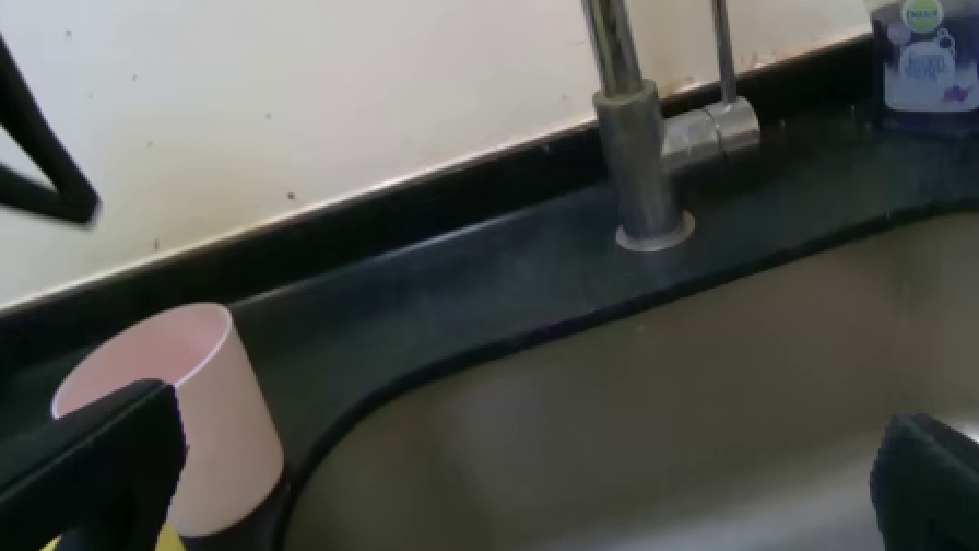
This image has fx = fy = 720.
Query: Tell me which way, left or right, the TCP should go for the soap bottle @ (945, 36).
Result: Relative to the gripper, the soap bottle @ (945, 36) is on the right.
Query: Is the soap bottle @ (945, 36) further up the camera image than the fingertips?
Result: Yes.
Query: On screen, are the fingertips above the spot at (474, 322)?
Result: No.
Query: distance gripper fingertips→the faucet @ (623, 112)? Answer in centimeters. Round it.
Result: Distance from the claw tips to the faucet @ (623, 112) is estimated at 29 centimeters.
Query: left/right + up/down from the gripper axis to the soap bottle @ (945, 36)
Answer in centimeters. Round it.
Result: To line the gripper up with the soap bottle @ (945, 36) in its own frame, it should move 23 centimeters to the right and 4 centimeters down.
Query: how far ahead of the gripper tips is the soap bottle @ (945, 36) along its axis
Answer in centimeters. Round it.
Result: The along-axis distance from the fingertips to the soap bottle @ (945, 36) works out to 34 centimeters.
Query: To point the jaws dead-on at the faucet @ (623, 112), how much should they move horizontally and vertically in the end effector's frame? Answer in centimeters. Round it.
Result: The alignment correction needed for the faucet @ (623, 112) in the gripper frame is 5 centimeters to the right and 7 centimeters down.
